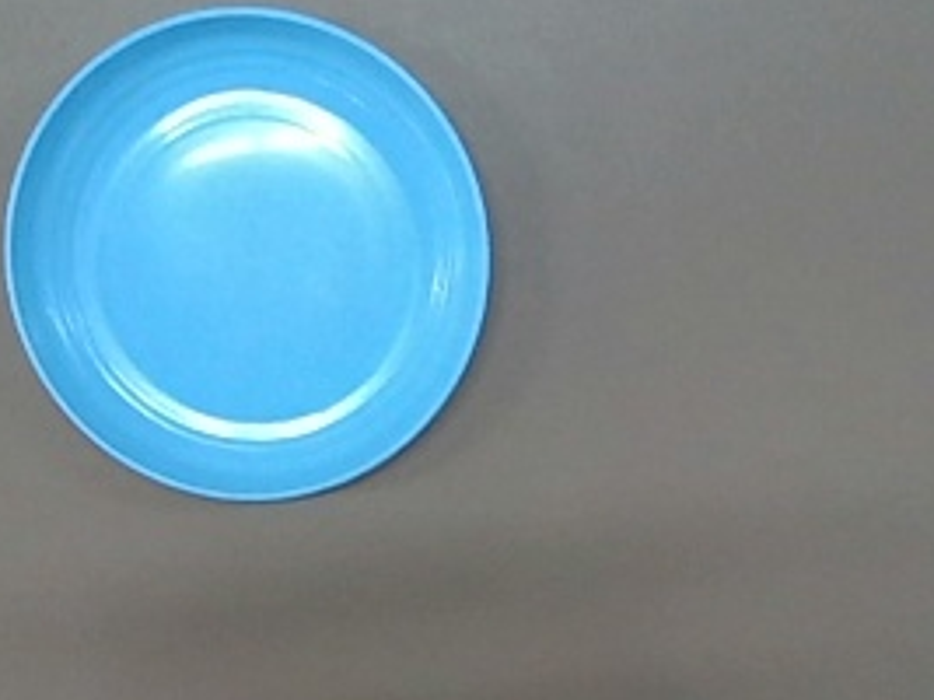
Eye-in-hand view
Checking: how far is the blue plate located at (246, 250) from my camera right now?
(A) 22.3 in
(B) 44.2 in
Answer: A
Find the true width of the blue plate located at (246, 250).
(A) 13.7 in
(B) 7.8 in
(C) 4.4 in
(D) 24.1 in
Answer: B
